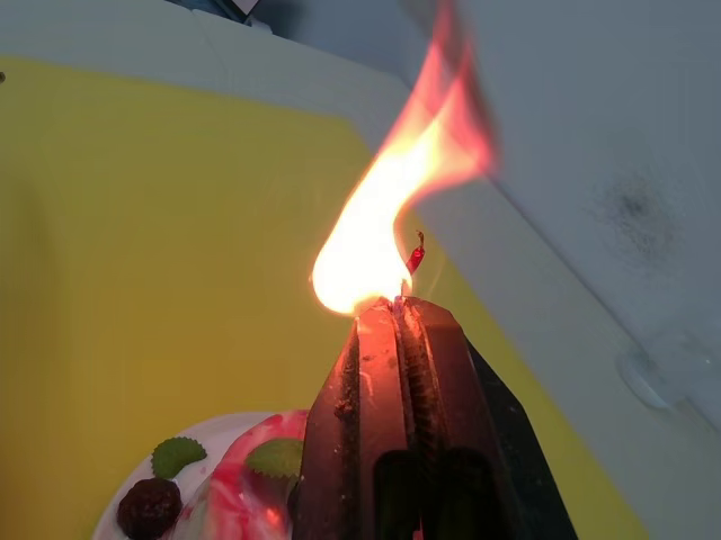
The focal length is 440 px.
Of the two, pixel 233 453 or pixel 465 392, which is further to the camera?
pixel 233 453

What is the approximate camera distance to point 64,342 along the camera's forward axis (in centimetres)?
18.5

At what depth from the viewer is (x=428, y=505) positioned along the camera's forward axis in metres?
0.062

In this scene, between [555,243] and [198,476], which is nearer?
[198,476]

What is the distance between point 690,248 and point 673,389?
17.5cm

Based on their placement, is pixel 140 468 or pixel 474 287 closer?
pixel 140 468

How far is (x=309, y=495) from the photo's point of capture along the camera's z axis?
5.6 cm

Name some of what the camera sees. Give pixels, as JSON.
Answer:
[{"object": "tall flame", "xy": [389, 213]}]

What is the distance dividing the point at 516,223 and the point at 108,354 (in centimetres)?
53.7

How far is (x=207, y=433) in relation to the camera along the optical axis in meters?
0.175

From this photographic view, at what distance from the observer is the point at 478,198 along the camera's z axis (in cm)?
58.9

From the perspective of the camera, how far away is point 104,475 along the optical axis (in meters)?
0.161

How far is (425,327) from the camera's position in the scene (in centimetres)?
7.8

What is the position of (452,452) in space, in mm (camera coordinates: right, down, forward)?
(12, 25, 59)

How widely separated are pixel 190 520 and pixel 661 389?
0.477 meters

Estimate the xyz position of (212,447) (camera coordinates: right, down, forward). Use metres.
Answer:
(-0.058, 0.071, 0.171)

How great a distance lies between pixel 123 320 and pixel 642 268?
1.880 feet

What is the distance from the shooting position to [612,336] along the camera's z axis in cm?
51.6
